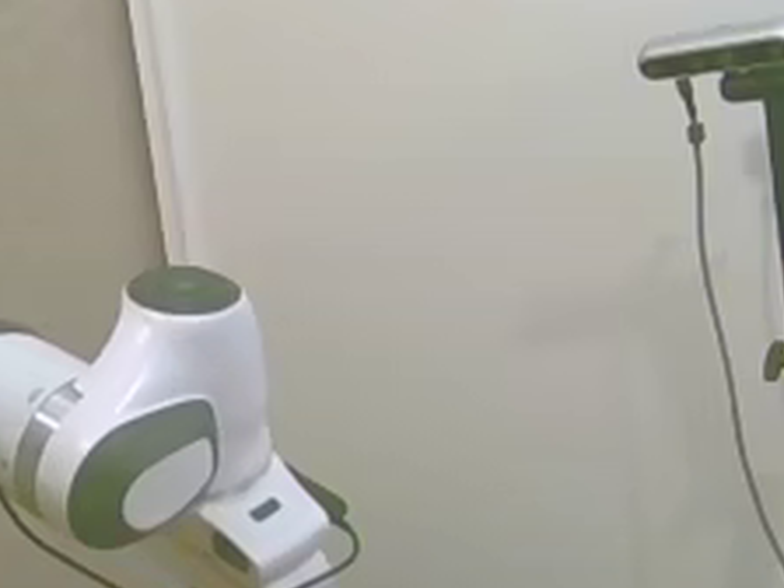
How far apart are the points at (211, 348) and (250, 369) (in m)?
0.04
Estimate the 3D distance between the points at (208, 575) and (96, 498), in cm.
19.8
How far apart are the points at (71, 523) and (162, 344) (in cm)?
11.4
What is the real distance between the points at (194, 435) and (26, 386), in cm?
10.3
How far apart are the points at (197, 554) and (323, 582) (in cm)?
10.1
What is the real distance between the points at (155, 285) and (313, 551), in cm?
20.4
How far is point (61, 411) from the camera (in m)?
0.78
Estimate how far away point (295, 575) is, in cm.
88.0
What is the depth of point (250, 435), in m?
0.86
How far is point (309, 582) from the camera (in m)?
0.89
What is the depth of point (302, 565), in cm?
88.4
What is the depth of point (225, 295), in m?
0.81
